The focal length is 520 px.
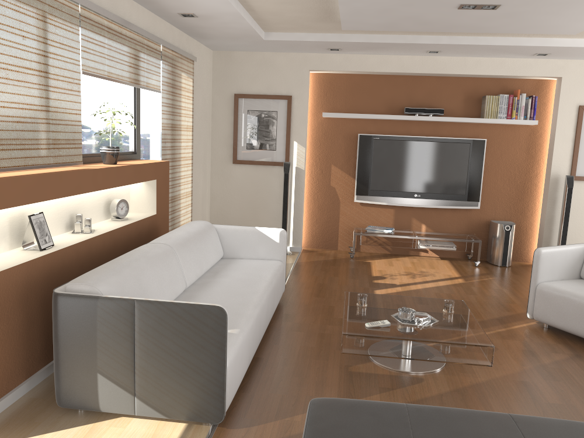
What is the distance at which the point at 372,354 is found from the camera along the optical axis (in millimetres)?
3164

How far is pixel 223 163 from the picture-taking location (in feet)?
22.1

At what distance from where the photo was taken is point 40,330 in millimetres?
3024

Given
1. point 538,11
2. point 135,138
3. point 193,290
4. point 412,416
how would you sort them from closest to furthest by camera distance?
1. point 412,416
2. point 193,290
3. point 538,11
4. point 135,138

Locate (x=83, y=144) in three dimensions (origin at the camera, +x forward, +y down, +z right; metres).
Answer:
(4.05, -0.58, -1.63)

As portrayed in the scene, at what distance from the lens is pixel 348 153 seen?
6770 millimetres

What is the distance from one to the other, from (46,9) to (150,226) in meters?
2.04

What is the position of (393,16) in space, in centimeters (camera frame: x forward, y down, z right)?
(434, -170, 85)

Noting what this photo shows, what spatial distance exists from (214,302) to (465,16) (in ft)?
10.0

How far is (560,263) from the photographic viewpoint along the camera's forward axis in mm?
4348

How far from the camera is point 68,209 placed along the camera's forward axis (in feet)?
12.2

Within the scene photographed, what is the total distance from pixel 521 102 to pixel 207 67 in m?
3.84

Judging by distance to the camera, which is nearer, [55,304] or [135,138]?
[55,304]

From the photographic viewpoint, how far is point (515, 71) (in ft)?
20.2

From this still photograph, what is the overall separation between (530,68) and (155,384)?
562 centimetres

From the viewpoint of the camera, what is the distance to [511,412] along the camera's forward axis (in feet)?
9.48

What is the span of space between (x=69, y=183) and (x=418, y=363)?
254 centimetres

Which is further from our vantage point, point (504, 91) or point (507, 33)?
point (504, 91)

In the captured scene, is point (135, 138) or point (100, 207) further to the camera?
point (135, 138)

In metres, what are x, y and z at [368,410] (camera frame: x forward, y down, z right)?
(2.18, 0.81, 0.32)

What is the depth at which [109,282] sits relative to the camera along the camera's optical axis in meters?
2.71

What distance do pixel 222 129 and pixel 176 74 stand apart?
1478 mm

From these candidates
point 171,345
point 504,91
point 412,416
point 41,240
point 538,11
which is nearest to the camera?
point 412,416
